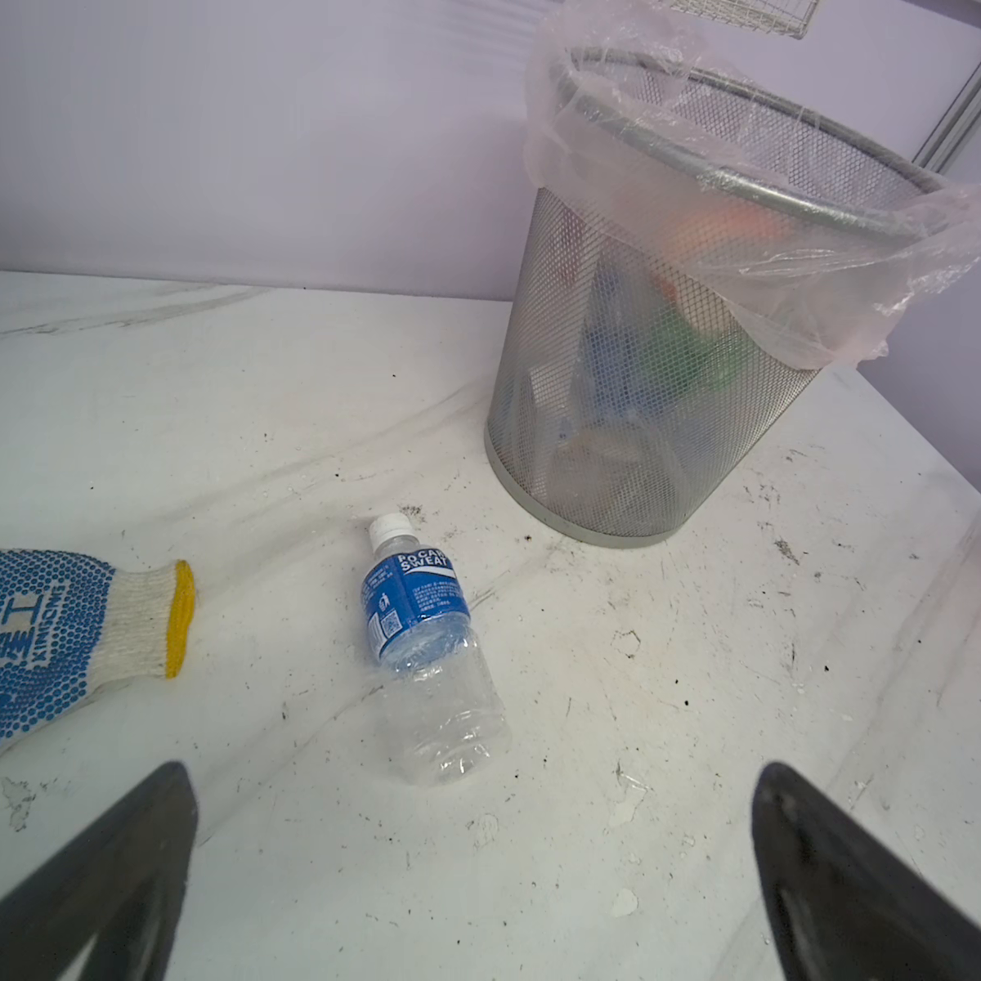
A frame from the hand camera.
The forward distance from the fingertips along the gripper's axis to the Pocari Sweat bottle at column 430, row 647 is 183 millimetres.
The lateral shift required before the jaws line up with the Pocari Sweat bottle at column 430, row 647 is 25 millimetres to the left.
